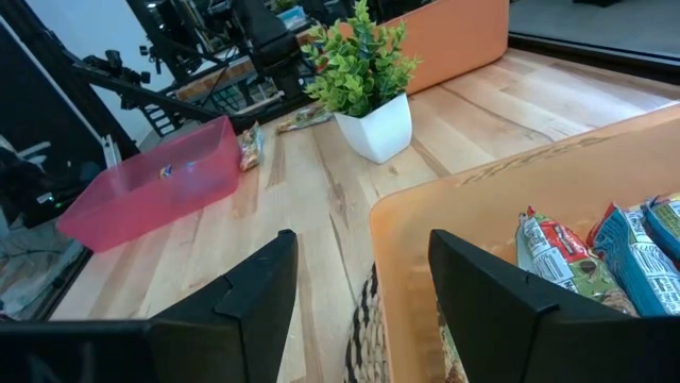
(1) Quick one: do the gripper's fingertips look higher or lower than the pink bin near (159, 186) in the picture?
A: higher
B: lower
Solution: B
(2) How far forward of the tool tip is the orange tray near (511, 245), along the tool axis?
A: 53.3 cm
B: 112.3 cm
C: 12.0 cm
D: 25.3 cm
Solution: C
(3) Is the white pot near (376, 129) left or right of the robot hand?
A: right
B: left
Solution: A
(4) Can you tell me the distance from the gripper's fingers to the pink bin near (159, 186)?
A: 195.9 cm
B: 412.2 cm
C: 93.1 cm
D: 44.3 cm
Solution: D
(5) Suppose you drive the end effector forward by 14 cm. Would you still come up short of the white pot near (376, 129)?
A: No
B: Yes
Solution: B
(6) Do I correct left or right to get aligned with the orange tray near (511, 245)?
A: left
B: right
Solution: B
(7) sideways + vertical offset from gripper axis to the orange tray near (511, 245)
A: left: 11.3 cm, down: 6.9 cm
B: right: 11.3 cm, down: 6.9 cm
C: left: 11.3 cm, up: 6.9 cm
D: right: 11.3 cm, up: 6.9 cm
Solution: B
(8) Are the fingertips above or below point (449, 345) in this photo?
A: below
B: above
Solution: B
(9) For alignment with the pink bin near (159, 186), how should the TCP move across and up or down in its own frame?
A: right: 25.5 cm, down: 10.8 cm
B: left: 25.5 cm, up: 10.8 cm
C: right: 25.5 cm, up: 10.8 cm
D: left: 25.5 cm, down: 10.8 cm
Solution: D
